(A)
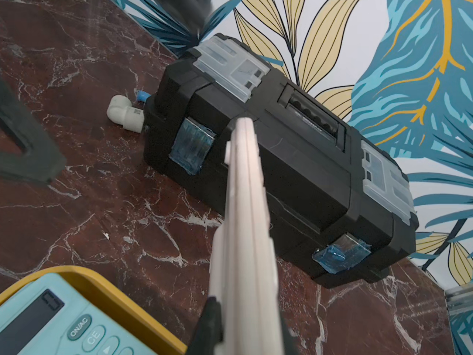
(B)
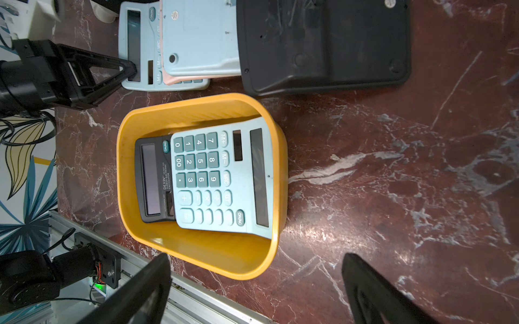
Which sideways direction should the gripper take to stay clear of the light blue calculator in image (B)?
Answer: right
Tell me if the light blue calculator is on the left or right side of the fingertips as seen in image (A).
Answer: left
